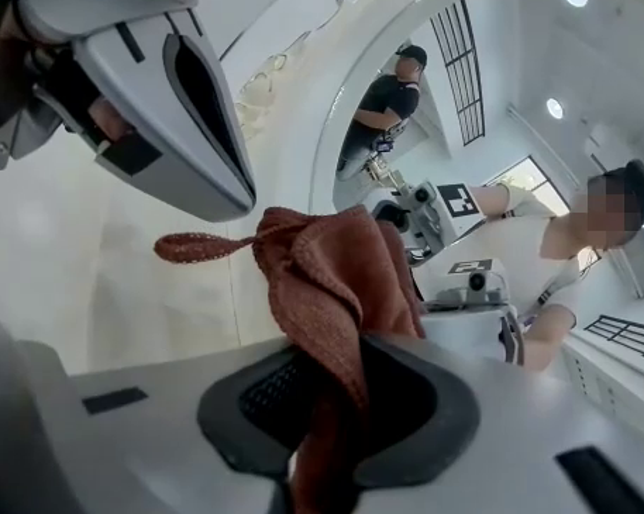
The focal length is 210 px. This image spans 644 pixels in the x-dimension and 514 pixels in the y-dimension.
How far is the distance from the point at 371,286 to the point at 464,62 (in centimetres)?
551.5

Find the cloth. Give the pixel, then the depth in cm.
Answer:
(327, 276), 9.9 cm

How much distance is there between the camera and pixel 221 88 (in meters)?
0.086

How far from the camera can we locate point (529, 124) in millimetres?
3447

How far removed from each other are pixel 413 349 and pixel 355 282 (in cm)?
4.4

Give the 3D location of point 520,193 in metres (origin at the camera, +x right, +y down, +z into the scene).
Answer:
(0.555, -0.159, 0.431)

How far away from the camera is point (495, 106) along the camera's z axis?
365.7 centimetres

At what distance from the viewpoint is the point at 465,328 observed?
4.82 inches

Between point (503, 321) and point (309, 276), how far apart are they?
0.471 ft

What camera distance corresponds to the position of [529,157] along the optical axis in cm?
391.0

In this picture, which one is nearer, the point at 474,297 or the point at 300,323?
the point at 300,323

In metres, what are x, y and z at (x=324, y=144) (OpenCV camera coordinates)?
(0.001, -0.102, 0.176)

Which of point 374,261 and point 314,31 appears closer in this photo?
point 374,261

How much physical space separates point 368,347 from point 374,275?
0.121 feet

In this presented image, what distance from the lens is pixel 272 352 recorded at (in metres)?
0.085

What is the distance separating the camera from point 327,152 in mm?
181

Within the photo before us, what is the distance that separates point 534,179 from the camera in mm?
4016

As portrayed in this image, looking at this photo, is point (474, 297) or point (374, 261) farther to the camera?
point (474, 297)
